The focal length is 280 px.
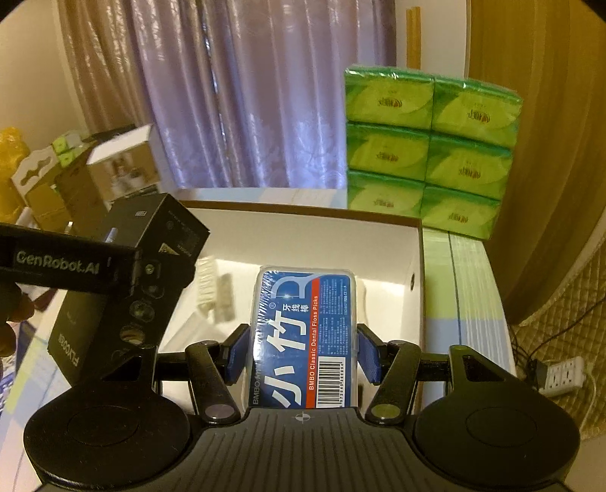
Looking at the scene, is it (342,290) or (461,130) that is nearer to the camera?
(342,290)

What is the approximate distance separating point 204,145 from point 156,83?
1.482ft

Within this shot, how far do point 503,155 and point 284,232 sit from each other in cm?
33.3

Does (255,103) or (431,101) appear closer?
(431,101)

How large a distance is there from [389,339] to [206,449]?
30.8 cm

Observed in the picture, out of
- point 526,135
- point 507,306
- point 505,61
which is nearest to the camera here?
point 505,61

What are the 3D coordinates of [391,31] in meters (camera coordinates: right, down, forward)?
(0.361, -0.937, 0.827)

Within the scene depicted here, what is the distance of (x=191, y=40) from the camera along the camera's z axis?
0.930 metres

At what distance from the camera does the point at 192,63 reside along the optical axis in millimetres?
1018

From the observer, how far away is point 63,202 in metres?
0.807

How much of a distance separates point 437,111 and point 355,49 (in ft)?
2.961

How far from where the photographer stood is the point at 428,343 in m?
0.312

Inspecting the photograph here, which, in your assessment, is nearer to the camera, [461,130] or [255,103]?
[461,130]

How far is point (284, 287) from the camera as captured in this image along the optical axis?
5.26 inches

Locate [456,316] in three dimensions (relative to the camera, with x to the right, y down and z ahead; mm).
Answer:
(203, 72, 331)

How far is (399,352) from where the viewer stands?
86mm

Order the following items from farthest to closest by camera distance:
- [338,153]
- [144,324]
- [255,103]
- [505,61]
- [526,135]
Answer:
[338,153], [255,103], [526,135], [505,61], [144,324]

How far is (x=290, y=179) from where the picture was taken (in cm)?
151.6

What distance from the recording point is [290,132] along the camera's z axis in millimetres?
1299

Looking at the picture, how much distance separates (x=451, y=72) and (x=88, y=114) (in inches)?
76.69

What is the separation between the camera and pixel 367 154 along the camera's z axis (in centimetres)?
41.0

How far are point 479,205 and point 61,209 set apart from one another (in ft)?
4.371

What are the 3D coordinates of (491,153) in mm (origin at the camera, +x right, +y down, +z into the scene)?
(268, -155, 315)
